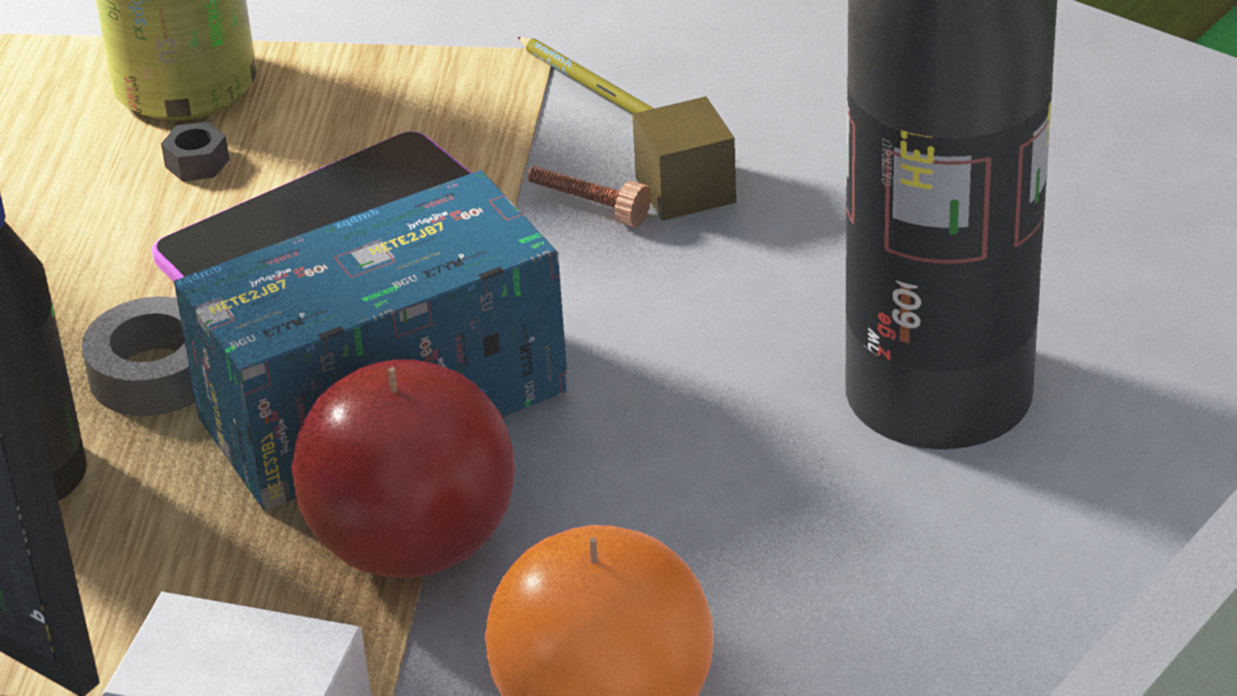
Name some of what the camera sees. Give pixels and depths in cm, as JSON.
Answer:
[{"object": "nut", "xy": [195, 151], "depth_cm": 127.8}]

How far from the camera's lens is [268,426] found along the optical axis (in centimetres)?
108.5

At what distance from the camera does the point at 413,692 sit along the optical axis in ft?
3.38

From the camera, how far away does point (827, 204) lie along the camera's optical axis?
4.103 feet

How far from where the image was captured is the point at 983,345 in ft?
3.58

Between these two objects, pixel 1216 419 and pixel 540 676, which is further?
pixel 1216 419

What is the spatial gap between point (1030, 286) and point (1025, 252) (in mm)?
20

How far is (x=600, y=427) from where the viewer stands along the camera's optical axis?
3.742 ft

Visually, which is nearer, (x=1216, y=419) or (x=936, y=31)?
(x=936, y=31)

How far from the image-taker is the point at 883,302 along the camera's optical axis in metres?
1.09

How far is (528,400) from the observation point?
114.7cm

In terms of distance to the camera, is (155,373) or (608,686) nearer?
(608,686)

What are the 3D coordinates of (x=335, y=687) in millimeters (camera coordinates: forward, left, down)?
(968, 97, 116)

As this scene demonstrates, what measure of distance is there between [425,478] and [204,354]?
5.07 inches

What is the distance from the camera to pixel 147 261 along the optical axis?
123.8cm

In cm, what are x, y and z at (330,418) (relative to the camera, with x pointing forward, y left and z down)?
(104.1, 10.6, 2.6)

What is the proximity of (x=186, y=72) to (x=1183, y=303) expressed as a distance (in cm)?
46.2

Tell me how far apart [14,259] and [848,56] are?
1.049 ft
